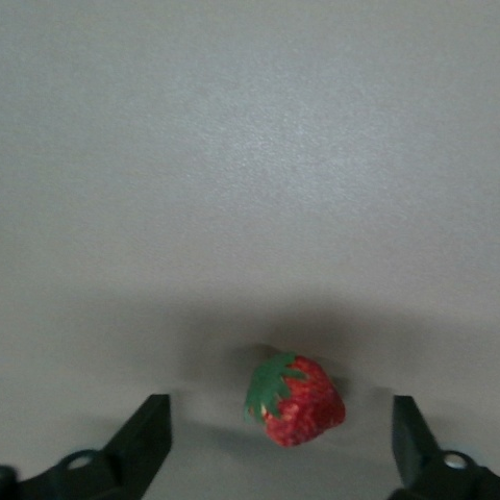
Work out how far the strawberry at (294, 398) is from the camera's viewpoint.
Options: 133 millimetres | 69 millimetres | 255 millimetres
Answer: 133 millimetres
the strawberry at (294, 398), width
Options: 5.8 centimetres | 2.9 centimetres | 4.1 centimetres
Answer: 2.9 centimetres
